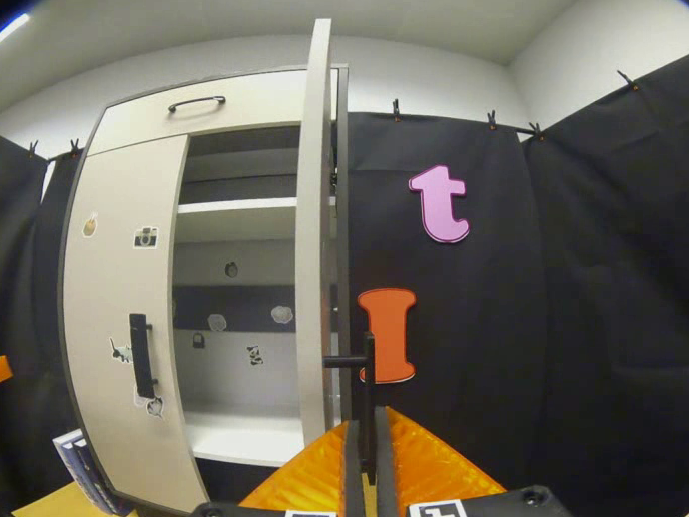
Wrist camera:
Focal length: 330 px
Compare the cabinet near <184, 114> with the point at <404, 87>: which one is closer to the camera?
The cabinet near <184, 114>.
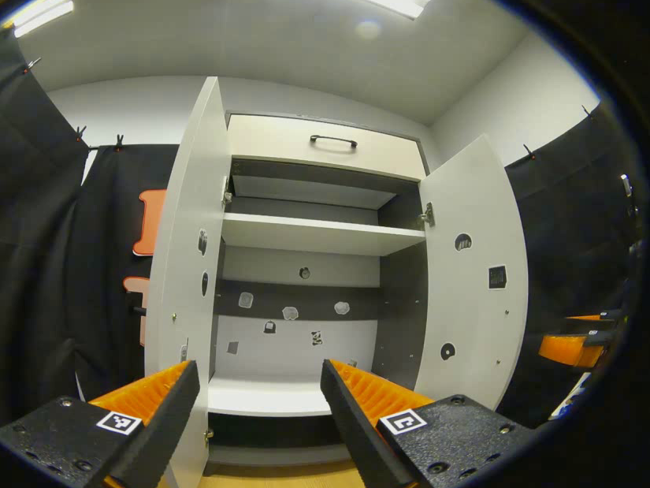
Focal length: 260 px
Compare the drawer near <326, 146> with the point at <139, 150>: which one is closer to the camera?
The drawer near <326, 146>.
